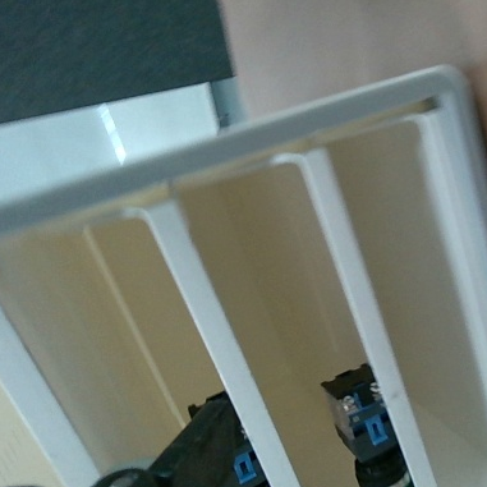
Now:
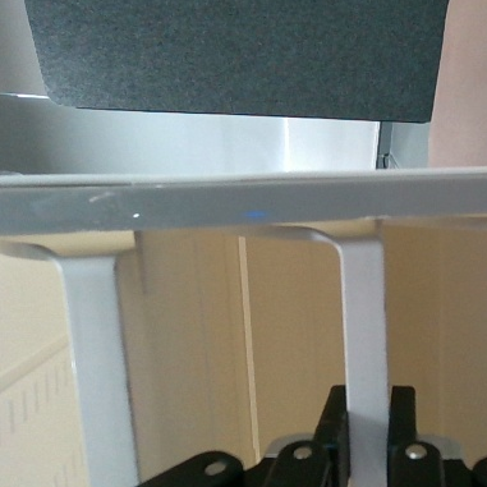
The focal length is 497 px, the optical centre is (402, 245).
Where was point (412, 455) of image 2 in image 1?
on the gripper
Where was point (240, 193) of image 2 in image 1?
[51, 193]
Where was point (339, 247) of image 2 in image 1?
[140, 209]
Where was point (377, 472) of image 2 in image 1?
[225, 345]
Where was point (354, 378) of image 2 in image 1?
[185, 291]
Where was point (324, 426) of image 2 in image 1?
on the gripper
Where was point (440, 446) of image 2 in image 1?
on the gripper
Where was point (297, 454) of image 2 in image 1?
on the gripper
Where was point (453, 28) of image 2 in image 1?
out of view
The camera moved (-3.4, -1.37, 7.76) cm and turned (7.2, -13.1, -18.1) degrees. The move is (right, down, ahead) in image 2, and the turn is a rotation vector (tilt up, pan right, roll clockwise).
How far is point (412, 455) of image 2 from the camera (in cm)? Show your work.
Match in image 1: it moves with the camera, so can't triangulate
Estimated depth ~ 11.7 cm
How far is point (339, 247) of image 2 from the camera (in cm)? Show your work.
Match in image 1: (140, 209)
Lens distortion: small
With the camera's turn undone = (140, 209) rotated by (-7.2, 13.1, 18.1) degrees = (284, 216)
Parallax in x = 284 - 339 = -55 px
Pixels from centre = 284 - 402 = -118 px
Depth = (focal length * move right - pixels from centre * move ahead) / parallax = (497 * (-3.4) - (-118) * 7.76) / (-55) = (-1689.8 - (-915.68)) / (-55) = -774.12 / (-55) = 14.1 cm
